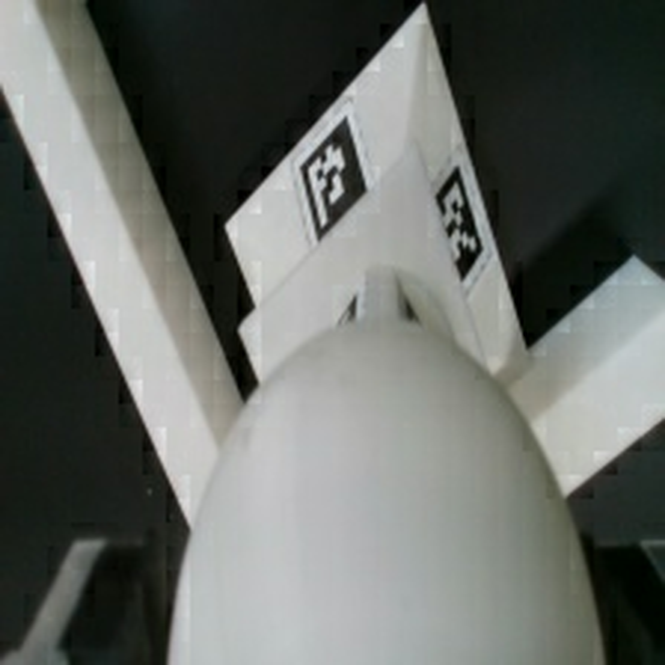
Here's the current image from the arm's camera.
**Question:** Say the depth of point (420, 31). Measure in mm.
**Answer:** 161 mm

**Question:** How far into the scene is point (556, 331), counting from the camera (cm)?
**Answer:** 18.5 cm

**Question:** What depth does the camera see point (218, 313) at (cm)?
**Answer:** 19.6 cm

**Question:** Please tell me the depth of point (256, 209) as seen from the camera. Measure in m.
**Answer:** 0.178 m

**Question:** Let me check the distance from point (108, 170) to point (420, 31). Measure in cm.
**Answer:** 11.3 cm

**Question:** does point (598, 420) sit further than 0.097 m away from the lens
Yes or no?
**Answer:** yes

